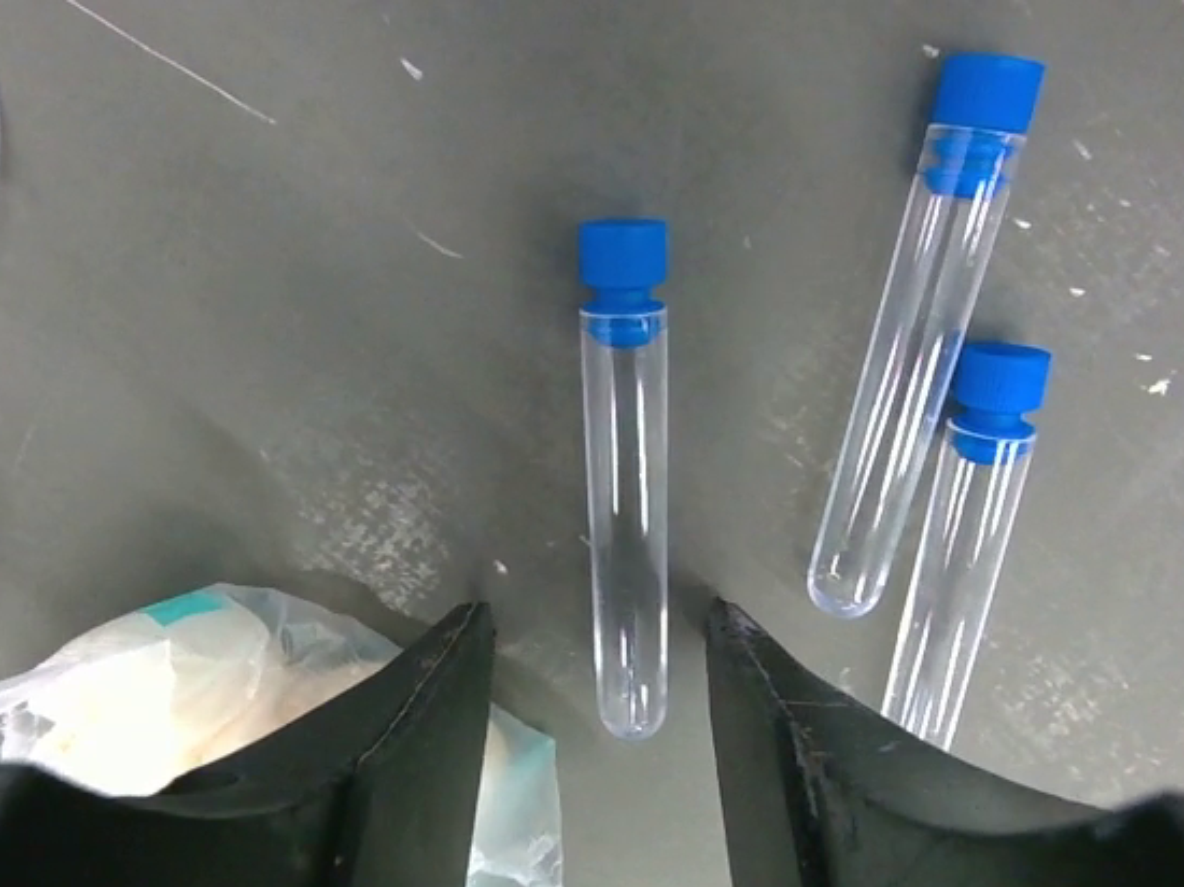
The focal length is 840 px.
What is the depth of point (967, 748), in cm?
16.1
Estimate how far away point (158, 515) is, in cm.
14.4
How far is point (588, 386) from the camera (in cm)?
13.5
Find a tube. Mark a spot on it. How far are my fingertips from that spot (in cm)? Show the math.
Where the fingertips would meet: at (595, 626), depth: about 14.9 cm
Tube: at (989, 91), depth: about 10.9 cm
Ahead = object depth - fingertip depth = 10.9 - 14.9 = -4.0 cm
Right of the fingertips: about 5.1 cm
Down from the fingertips: about -7.5 cm
Straight-line distance = sqrt(ahead^2 + right^2 + down^2) = sqrt((-4.0)^2 + 5.1^2 + (-7.5)^2) = 9.9 cm
